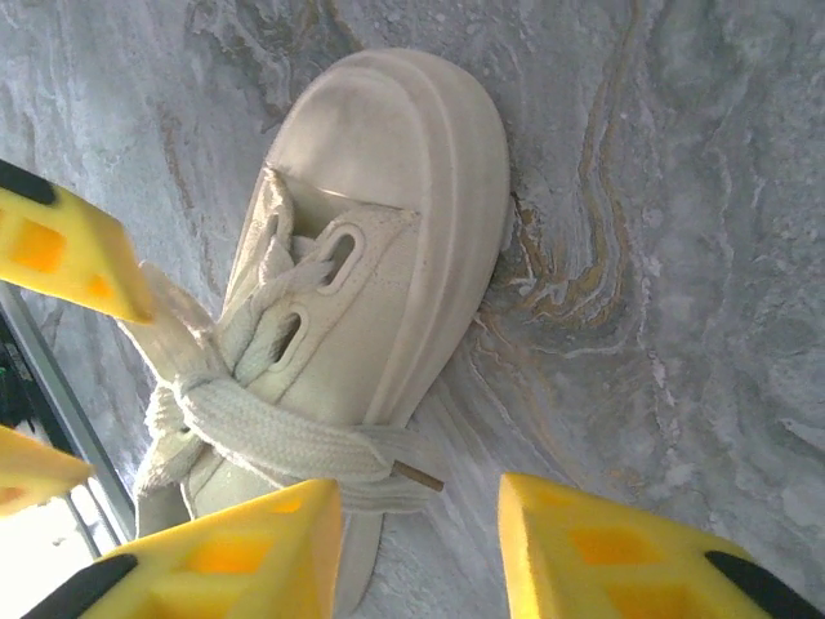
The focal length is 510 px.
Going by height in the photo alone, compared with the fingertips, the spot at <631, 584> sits lower.
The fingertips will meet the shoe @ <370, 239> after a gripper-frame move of 1.4 cm to the left, 2.6 cm up and 7.9 cm forward.
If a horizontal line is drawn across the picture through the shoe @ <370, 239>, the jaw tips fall below it.
